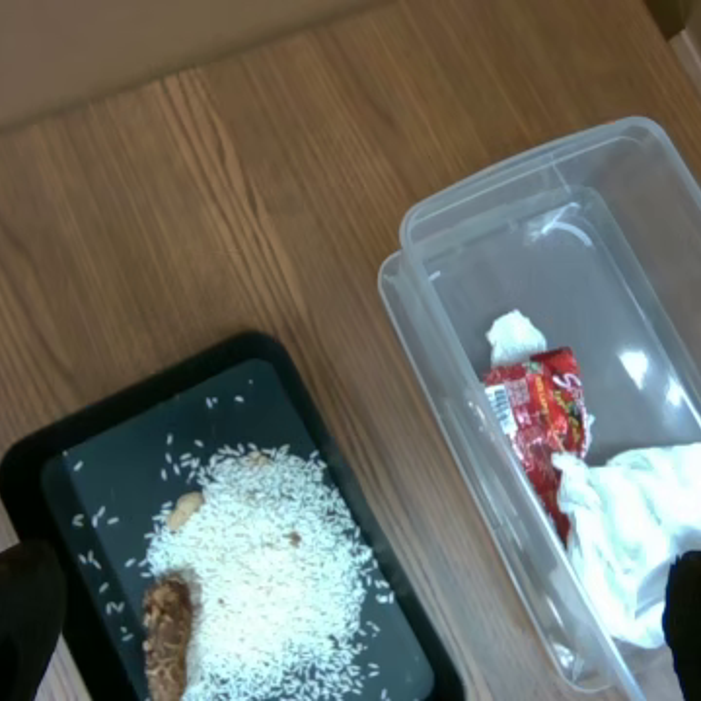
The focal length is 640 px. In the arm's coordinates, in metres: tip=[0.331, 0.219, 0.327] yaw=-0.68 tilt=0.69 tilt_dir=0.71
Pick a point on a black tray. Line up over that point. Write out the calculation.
Black tray: pixel (86, 466)
Where the gripper would land: (292, 514)
Gap right in the picture ≈ -0.131 m
Gap up in the picture ≈ 0.028 m
Picture right, in the arm's axes = (cos(yaw), sin(yaw)) = (cos(-0.68), sin(-0.68)) = (0.778, -0.629)
Picture up, in the arm's axes = (-sin(yaw), cos(yaw)) = (0.629, 0.778)
Move = gap right * picture right + gap up * picture up = -0.131 * (0.778, -0.629) + 0.028 * (0.629, 0.778) = (-0.084, 0.104) m
Target = tip + move = (0.331, 0.219) + (-0.084, 0.104) = (0.247, 0.323) m
Length of the move = sqrt((-0.084)^2 + 0.104^2) = 0.134 m
Lined up before moving (within 0.02 m)? 0.134 >= 0.02, so no
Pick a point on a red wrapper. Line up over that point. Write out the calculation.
Red wrapper: pixel (532, 388)
Where the gripper would land: (292, 514)
Gap right in the picture ≈ 0.150 m
Gap up in the picture ≈ 0.080 m
Picture right, in the arm's axes = (cos(yaw), sin(yaw)) = (cos(-0.68), sin(-0.68)) = (0.778, -0.629)
Picture up, in the arm's axes = (-sin(yaw), cos(yaw)) = (0.629, 0.778)
Move = gap right * picture right + gap up * picture up = 0.150 * (0.778, -0.629) + 0.080 * (0.629, 0.778) = (0.167, -0.032) m
Target = tip + move = (0.331, 0.219) + (0.167, -0.032) = (0.498, 0.187) m
Length of the move = sqrt(0.167^2 + (-0.032)^2) = 0.170 m
Lined up before moving (within 0.02 m)? 0.170 >= 0.02, so no
